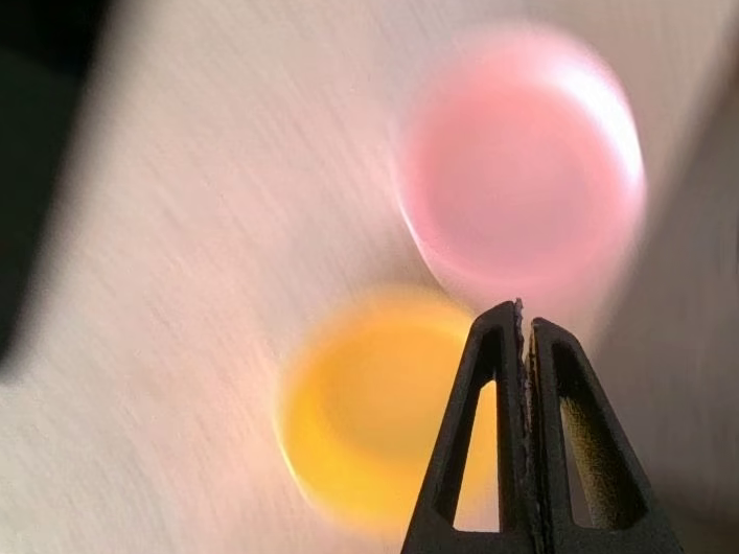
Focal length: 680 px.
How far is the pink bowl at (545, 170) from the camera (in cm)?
39.5
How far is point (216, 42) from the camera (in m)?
0.338
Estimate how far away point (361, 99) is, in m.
0.357
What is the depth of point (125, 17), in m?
0.327
